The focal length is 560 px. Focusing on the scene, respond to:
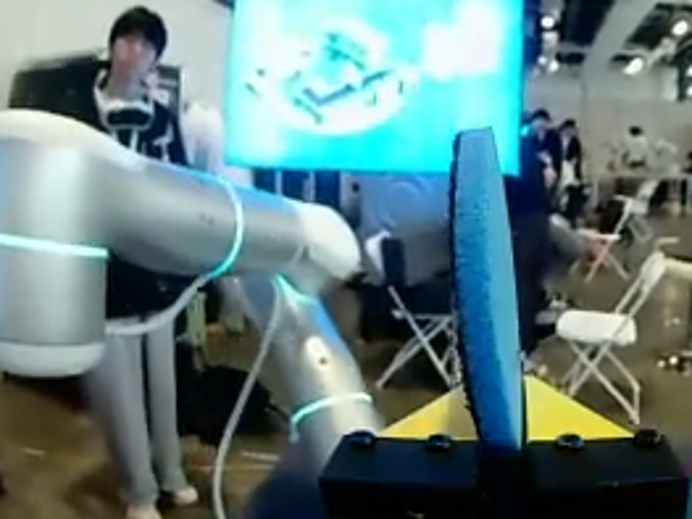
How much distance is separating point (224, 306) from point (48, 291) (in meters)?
3.488

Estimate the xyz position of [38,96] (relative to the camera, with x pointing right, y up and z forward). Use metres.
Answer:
(-1.692, 0.746, 2.529)

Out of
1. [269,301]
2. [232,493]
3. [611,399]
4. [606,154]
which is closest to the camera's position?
[269,301]

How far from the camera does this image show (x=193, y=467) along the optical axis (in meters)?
2.230

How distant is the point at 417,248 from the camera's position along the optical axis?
275.2 cm

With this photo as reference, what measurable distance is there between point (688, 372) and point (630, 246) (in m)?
2.301

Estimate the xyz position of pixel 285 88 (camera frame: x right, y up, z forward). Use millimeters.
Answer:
(-225, 572, 1842)

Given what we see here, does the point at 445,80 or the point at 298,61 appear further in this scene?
the point at 298,61

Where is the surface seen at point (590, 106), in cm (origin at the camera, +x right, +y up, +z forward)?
(282.7, 177.7, 582.4)

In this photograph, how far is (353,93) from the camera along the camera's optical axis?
69.69 inches

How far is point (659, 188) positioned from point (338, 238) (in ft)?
19.735

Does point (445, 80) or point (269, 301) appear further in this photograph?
point (445, 80)

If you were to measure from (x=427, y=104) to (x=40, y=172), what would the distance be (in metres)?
1.498

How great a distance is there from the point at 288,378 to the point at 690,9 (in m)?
7.083

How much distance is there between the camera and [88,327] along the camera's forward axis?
386 mm

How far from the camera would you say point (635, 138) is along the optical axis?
5608 millimetres

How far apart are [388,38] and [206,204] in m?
1.381

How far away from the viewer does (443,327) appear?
9.279 ft

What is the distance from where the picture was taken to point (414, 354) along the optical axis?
3.221 metres

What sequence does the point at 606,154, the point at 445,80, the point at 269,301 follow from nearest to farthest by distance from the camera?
the point at 269,301 < the point at 445,80 < the point at 606,154

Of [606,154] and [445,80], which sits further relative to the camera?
[606,154]

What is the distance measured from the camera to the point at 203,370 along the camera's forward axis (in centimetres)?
286.2

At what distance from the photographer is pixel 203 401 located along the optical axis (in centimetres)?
256.4
